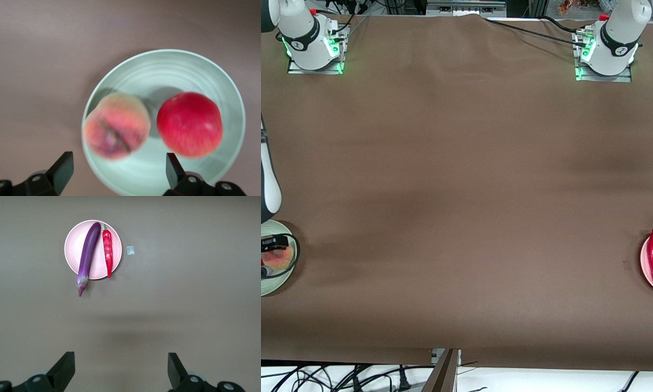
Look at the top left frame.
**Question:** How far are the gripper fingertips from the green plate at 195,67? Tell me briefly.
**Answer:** Straight-line range from the fingertips to the green plate at 195,67: 6.1 inches.

